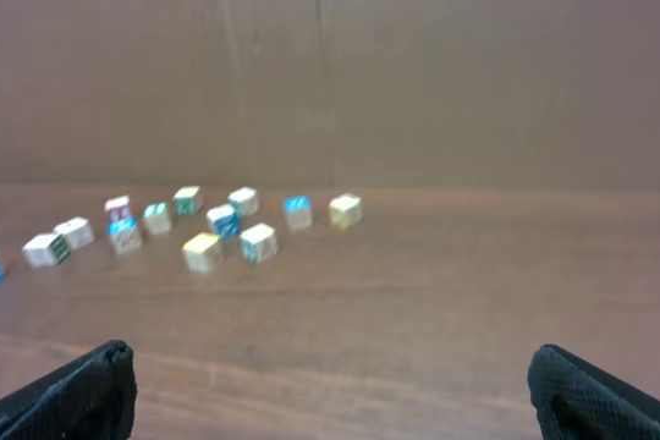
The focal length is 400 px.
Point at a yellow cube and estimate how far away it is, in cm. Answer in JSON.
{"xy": [202, 249], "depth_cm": 44.4}
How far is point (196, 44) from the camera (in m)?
0.60
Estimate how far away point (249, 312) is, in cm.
38.9
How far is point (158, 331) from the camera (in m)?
0.37
